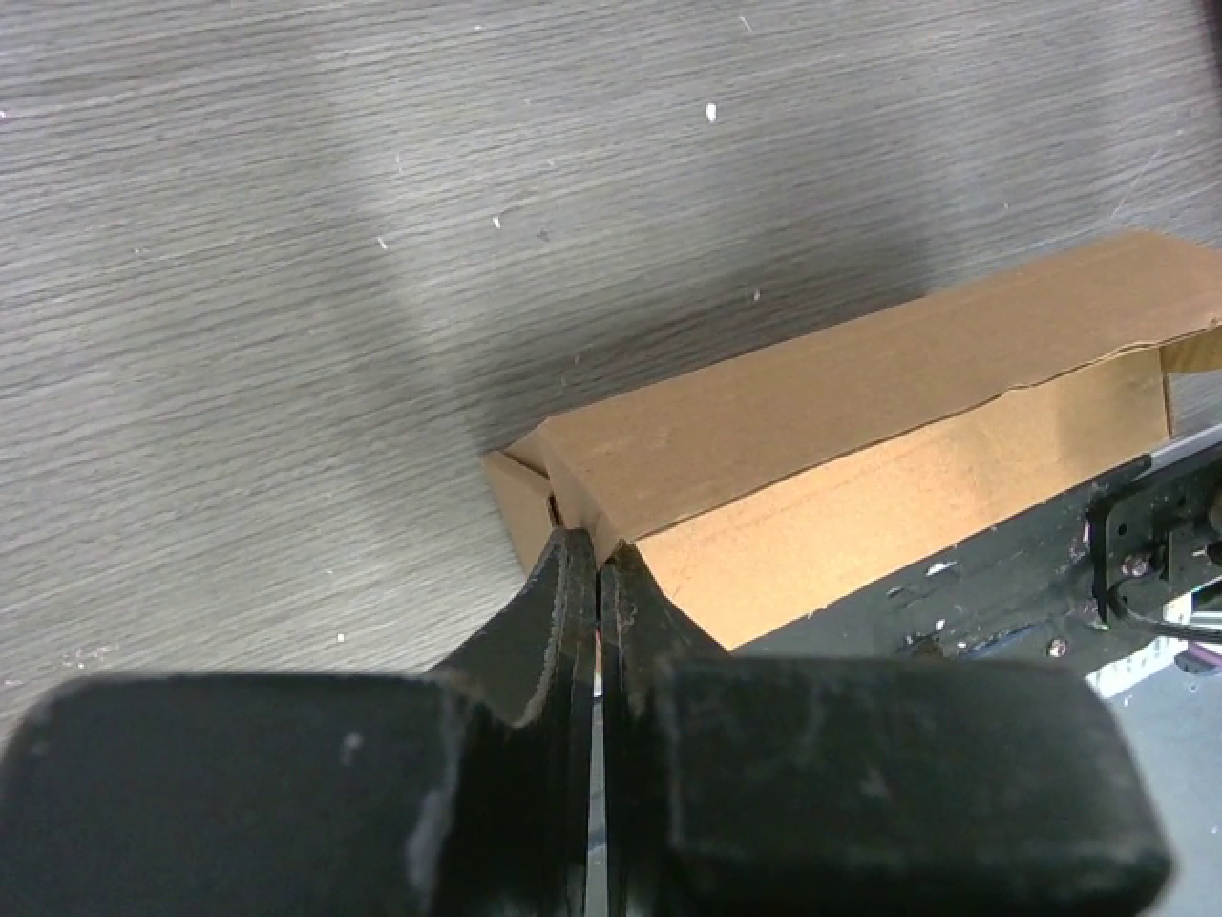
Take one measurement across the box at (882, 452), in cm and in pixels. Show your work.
True size ≈ 6.1 cm
Edge pixels: (841, 325), (916, 558)
Apparent size = √((916 - 841)² + (558 - 325)²) = 245 px
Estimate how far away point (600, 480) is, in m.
0.15
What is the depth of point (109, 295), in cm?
19.8
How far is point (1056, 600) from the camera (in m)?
0.36
